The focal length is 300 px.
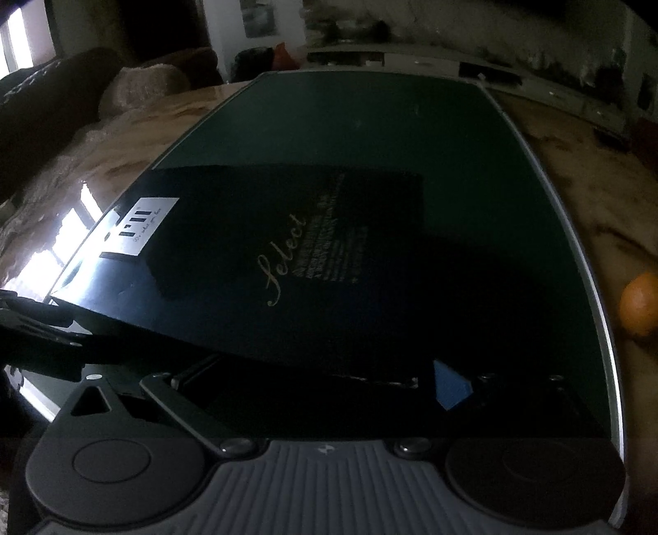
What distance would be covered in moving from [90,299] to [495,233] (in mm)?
332

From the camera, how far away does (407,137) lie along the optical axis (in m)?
0.370

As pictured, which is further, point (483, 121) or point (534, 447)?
point (483, 121)

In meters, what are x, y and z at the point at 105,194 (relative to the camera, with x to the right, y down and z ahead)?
(-0.355, -0.143, 0.385)

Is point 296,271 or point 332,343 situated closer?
point 332,343

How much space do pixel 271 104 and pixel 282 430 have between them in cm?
53.1

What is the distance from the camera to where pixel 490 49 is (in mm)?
1294

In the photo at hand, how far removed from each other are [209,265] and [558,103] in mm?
2159

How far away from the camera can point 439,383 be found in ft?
0.354

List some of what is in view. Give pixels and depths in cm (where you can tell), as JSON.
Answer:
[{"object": "orange", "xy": [642, 305]}, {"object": "marble table", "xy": [576, 194], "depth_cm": 30.7}, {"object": "dark green mat", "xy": [473, 136], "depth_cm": 37.4}]

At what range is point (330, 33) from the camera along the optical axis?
1.415m

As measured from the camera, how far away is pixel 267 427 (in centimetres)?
16.5

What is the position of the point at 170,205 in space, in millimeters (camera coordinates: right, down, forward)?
(-111, -55, 195)

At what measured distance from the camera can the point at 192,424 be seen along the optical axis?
0.066 m

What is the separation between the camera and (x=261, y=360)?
0.125m

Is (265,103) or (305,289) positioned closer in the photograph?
(305,289)

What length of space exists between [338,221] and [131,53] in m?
2.665

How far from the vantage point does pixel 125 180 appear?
40.2 centimetres
